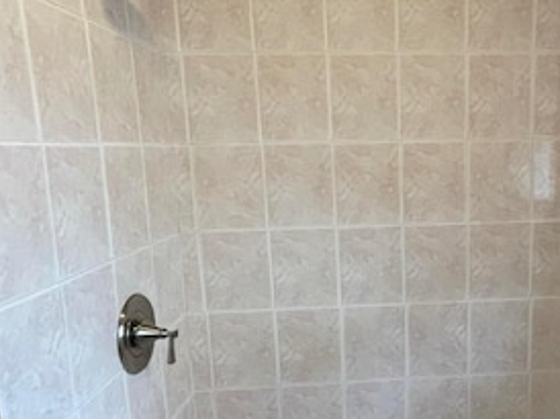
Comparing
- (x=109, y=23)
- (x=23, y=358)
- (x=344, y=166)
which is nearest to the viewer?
(x=23, y=358)

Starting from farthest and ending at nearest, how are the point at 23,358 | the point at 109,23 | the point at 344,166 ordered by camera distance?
the point at 344,166 > the point at 109,23 > the point at 23,358

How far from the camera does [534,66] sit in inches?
51.9

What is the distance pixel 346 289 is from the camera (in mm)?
1472

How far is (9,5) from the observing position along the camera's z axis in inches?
35.9

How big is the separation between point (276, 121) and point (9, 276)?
2.53ft

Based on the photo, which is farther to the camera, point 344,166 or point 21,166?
point 344,166

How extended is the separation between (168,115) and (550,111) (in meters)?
0.99

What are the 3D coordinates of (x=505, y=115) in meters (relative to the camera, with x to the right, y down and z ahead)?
(0.61, -0.26, 1.34)

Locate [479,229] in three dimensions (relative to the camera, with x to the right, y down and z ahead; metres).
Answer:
(0.56, 0.06, 1.39)

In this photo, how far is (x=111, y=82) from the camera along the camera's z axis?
1.21 m

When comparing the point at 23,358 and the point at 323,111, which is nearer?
the point at 23,358

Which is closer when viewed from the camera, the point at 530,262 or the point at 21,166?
the point at 21,166

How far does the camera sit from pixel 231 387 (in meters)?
1.56

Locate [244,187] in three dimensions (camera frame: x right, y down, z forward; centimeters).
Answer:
(-7, -5, 149)

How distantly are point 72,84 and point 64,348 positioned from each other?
45cm

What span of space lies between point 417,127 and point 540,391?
856 millimetres

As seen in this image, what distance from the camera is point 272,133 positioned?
4.79ft

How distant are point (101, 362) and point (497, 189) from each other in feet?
3.31

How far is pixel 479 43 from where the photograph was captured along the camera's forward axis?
1.34 meters

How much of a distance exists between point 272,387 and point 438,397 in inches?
18.8

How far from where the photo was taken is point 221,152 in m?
1.49

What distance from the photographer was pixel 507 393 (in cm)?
143
